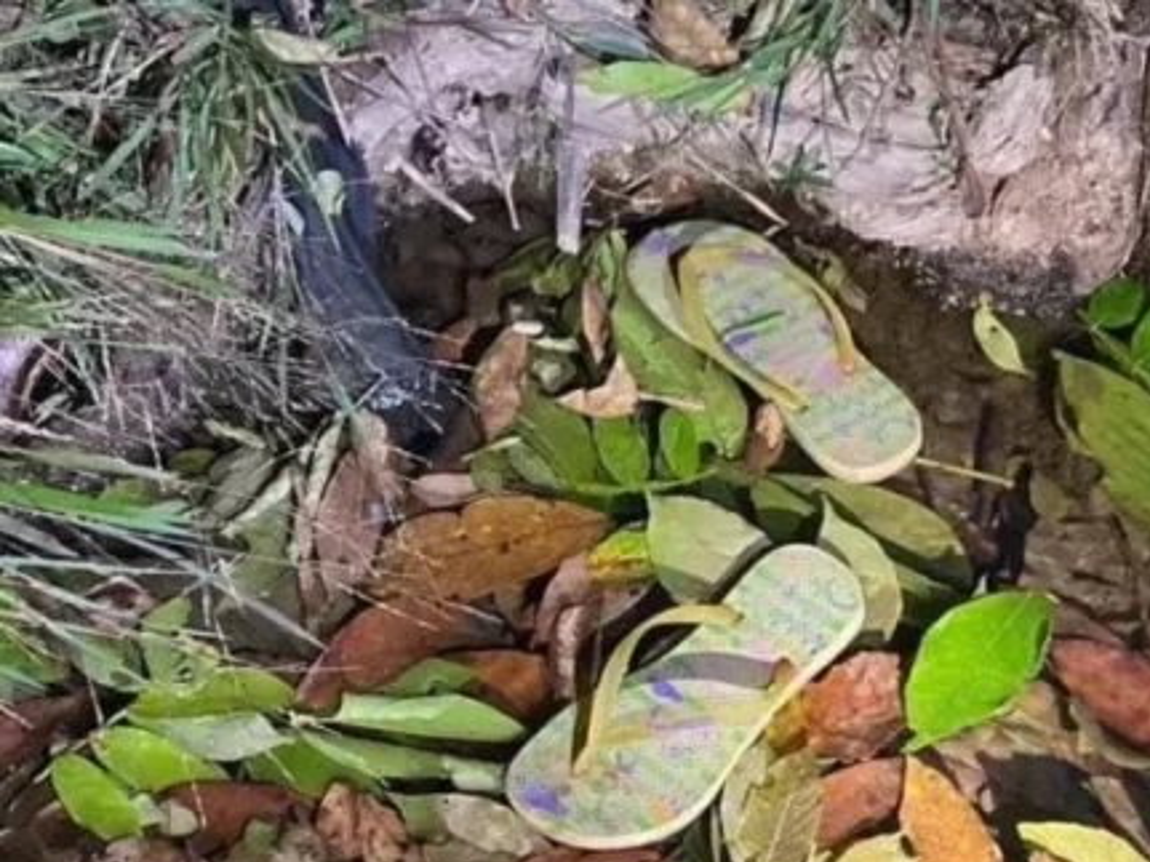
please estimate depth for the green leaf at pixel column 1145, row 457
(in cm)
189.1
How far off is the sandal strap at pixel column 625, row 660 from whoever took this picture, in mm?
1794
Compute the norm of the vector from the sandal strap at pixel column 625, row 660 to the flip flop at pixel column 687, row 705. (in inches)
1.7
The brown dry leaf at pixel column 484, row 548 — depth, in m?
1.858
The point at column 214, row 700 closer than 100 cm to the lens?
No.
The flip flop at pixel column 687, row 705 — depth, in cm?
179.1
